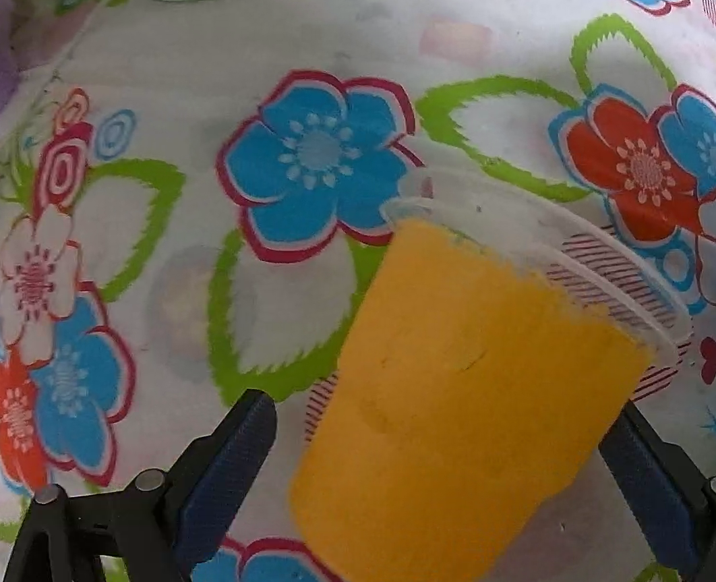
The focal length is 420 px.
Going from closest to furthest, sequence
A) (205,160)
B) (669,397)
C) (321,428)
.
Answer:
(321,428) → (669,397) → (205,160)

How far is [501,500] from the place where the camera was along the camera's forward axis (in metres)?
0.066

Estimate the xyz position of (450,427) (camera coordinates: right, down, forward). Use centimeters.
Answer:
(1.5, 2.3, 6.6)

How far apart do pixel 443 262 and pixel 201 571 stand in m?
0.144

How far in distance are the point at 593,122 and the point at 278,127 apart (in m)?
0.125

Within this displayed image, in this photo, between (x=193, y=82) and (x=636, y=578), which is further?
(x=193, y=82)

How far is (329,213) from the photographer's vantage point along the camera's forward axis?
14.0 centimetres

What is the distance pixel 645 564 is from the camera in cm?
10.2

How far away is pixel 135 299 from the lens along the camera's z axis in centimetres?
14.4

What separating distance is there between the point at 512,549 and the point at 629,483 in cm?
5.3

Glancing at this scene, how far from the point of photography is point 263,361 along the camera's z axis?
134 millimetres

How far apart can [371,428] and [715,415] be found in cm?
13.8

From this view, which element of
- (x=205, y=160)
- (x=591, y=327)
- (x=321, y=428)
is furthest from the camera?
(x=205, y=160)

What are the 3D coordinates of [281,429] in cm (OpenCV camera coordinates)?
(-2.6, 4.5, 12.9)

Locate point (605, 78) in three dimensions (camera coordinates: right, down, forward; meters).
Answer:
(0.104, -0.093, 0.139)

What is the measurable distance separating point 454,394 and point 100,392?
143 millimetres

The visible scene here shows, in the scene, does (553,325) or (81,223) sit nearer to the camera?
(553,325)

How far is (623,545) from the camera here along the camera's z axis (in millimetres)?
105

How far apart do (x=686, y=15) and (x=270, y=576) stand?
34.1 centimetres

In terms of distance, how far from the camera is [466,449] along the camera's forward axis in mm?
65

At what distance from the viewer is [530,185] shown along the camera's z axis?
0.437ft

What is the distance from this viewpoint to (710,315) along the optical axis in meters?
0.115

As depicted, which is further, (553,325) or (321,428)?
(321,428)
